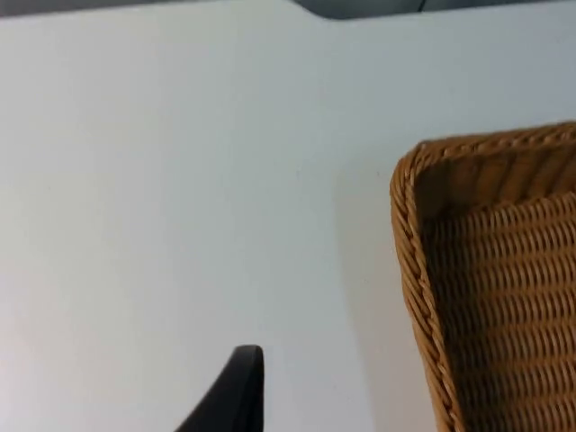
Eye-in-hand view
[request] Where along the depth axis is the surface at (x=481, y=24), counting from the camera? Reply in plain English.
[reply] Along the camera's viewing axis, the surface at (x=481, y=24) is 0.445 m out.
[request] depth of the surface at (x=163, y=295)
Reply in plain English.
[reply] The surface at (x=163, y=295) lies at roughly 0.383 m from the camera.
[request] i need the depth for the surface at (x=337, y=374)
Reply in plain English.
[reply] The camera's distance to the surface at (x=337, y=374) comes out to 0.376 m.
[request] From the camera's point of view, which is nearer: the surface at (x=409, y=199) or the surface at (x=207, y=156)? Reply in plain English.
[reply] For the surface at (x=409, y=199) versus the surface at (x=207, y=156), closer to the camera is the surface at (x=409, y=199).
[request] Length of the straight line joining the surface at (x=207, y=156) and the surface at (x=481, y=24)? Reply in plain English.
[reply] The surface at (x=207, y=156) and the surface at (x=481, y=24) are 0.243 m apart.
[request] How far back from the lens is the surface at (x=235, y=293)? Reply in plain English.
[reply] Seen from the camera, the surface at (x=235, y=293) lies at a depth of 0.386 m.
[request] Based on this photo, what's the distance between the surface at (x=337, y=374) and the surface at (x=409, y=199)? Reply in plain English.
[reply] The estimated distance from the surface at (x=409, y=199) to the surface at (x=337, y=374) is 0.130 m.
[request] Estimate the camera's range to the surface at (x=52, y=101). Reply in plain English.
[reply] The surface at (x=52, y=101) lies at roughly 0.413 m from the camera.
